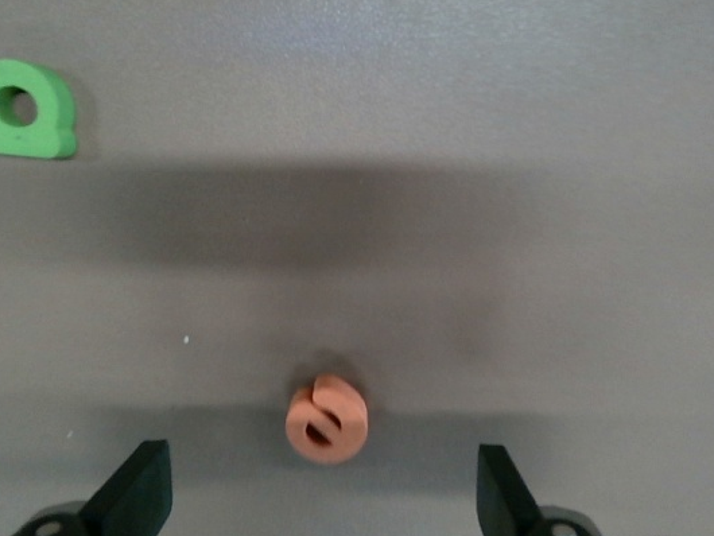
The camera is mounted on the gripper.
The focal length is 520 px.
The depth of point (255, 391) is 0.17 metres.
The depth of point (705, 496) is 0.17 metres.
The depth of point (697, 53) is 0.13 metres.
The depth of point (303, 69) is 0.14 metres.
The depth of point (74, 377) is 0.17 metres.
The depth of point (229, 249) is 0.15 metres.
